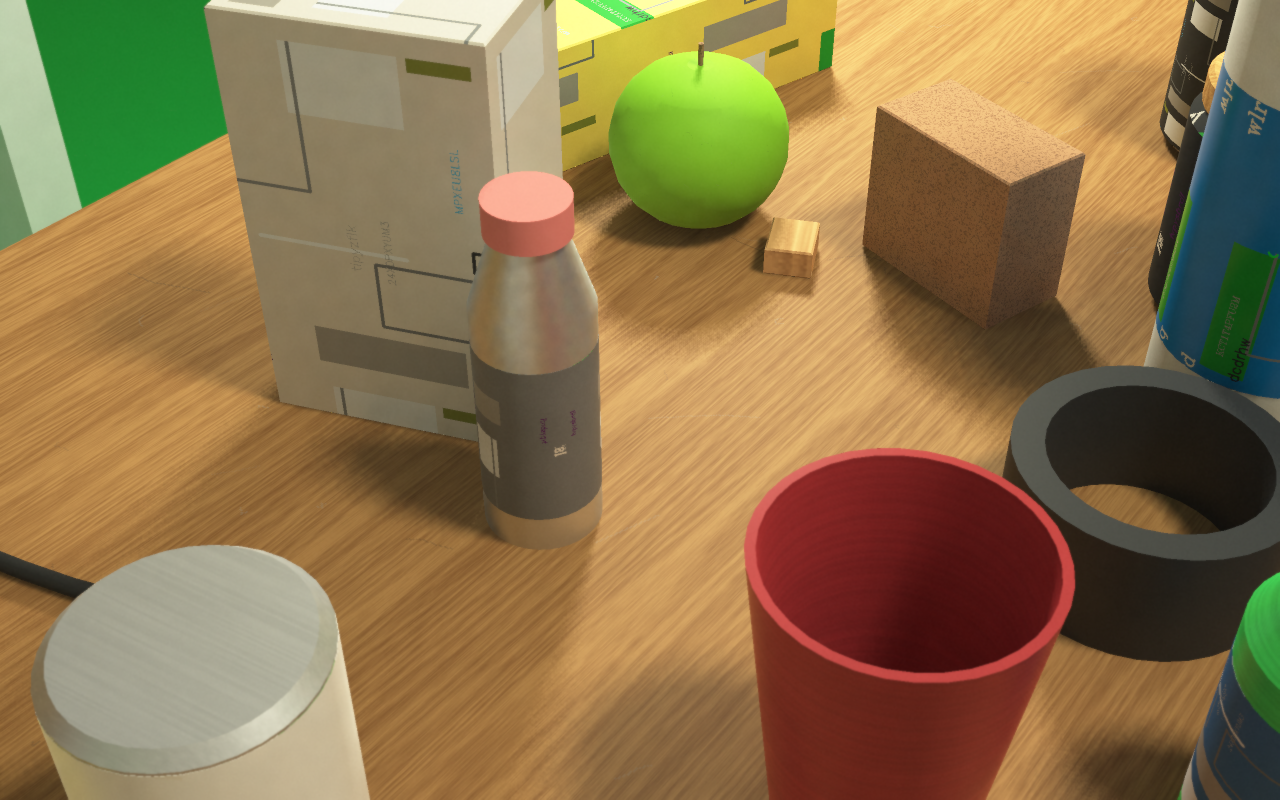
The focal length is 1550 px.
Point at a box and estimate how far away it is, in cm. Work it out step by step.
Position in the image: (970, 201)
Edges: (872, 150), (1063, 257)
Apparent span = sqrt((1063 - 872)^2 + (257 - 150)^2) = 219 px
Physical span ≈ 9.4 cm
Distance = focal length * physical span / apparent span = 1550 * 9.4 / 219 = 66.5 cm
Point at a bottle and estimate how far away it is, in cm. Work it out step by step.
Position in the image: (535, 366)
Edges: (471, 362), (598, 358)
Apparent span = sqrt((598 - 471)^2 + (362 - 358)^2) = 127 px
Physical span ≈ 4.2 cm
Distance = focal length * physical span / apparent span = 1550 * 4.2 / 127 = 51.3 cm
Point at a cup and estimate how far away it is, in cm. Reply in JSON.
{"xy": [899, 603], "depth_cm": 45.9}
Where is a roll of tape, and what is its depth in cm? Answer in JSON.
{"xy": [1172, 458], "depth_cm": 57.0}
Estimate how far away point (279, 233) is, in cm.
56.8
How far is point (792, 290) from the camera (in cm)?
68.3
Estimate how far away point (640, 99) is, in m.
0.682
